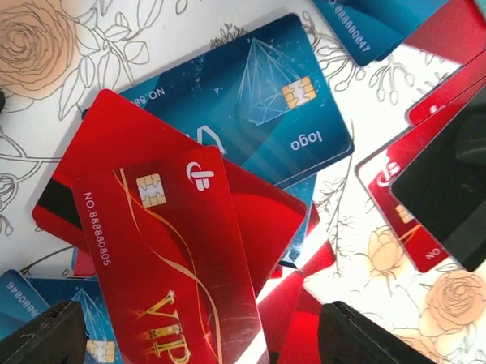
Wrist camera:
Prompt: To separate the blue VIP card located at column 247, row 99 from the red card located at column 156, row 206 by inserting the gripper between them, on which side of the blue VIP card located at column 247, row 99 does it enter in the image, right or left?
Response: left

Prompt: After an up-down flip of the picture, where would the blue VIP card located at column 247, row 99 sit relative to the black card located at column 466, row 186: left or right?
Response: left

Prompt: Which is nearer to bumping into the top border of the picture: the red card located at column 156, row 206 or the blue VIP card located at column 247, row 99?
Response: the blue VIP card

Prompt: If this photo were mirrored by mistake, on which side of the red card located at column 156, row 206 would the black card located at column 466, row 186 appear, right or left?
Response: left

